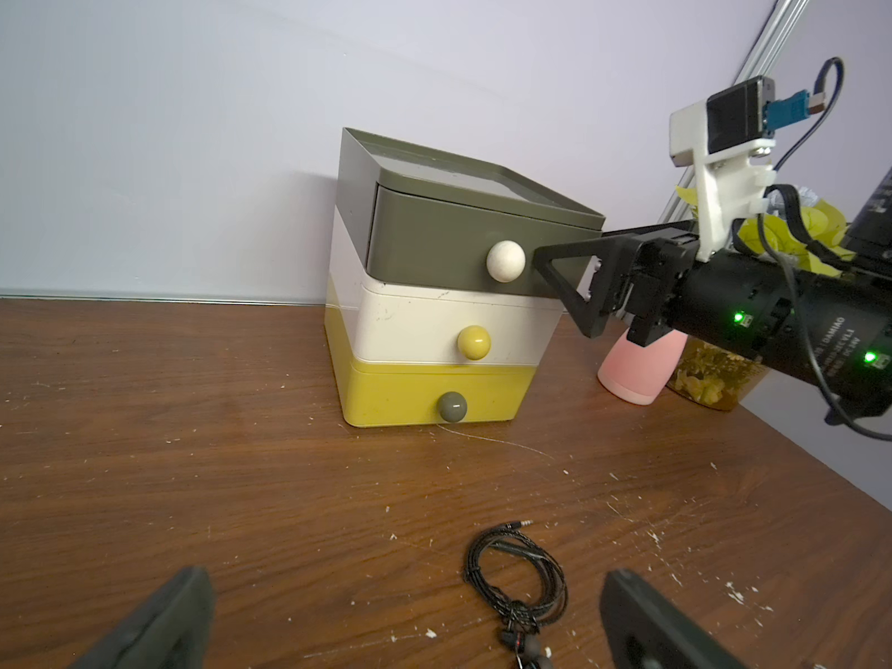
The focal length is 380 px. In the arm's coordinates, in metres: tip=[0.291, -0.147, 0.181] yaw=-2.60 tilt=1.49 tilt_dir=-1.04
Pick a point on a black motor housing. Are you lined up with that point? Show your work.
Black motor housing: at (829, 337)
Going straight down, the gripper lands: below the image
Gap right in the image ≈ 0.215 m
Gap up in the image ≈ 0.124 m
Image right, in the arm's axes = (cos(yaw), sin(yaw)) = (cos(-2.60), sin(-2.60)) = (-0.857, -0.516)
Image up, in the arm's axes = (-sin(yaw), cos(yaw)) = (0.516, -0.857)
Move = gap right × image right + gap up × image up = 0.215 × (-0.857, -0.516) + 0.124 × (0.516, -0.857) = (-0.120, -0.217) m
New position = tip + move = (0.291, -0.147) + (-0.120, -0.217) = (0.171, -0.364) m
Length of the move = √((-0.120)² + (-0.217)²) = 0.248 m
Lined up (within 0.02 m)? 0.248 ≥ 0.02, so no
